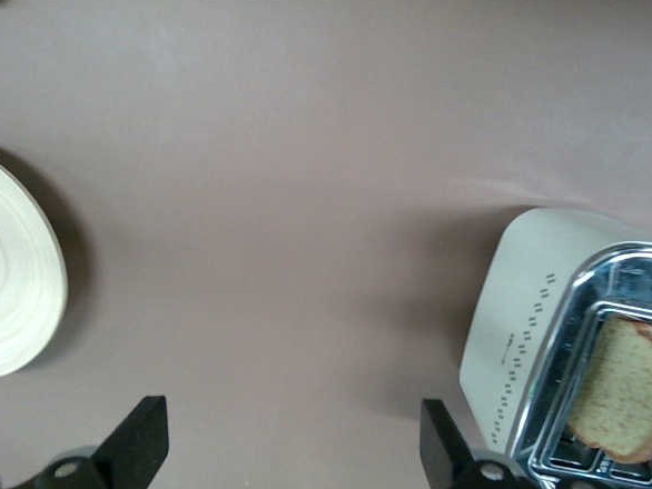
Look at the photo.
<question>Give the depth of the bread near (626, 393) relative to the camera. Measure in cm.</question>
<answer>I'd say 31.0 centimeters.</answer>
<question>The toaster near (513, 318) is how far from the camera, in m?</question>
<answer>0.393 meters from the camera.</answer>
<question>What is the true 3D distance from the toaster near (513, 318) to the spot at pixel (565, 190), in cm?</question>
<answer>Roughly 17.6 centimeters in a straight line.</answer>
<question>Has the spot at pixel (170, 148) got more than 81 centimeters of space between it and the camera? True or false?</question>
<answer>False.</answer>
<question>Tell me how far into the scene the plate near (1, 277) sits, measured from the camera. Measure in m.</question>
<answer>Estimated at 0.510 meters.</answer>
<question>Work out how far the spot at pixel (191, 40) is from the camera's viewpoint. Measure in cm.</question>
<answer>Maybe 45.1 centimeters.</answer>
